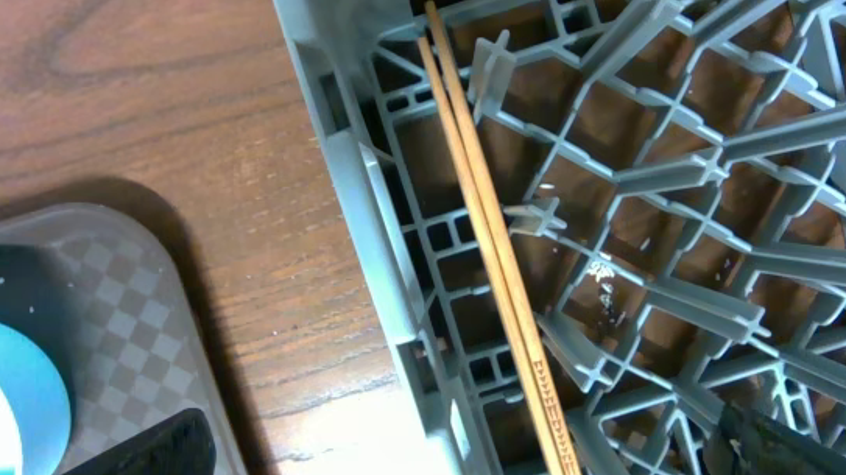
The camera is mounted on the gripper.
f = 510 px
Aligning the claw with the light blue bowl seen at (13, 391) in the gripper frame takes 191 millimeters left and 69 millimeters down.
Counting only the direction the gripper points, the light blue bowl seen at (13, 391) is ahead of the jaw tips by 101 millimeters.
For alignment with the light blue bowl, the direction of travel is left.
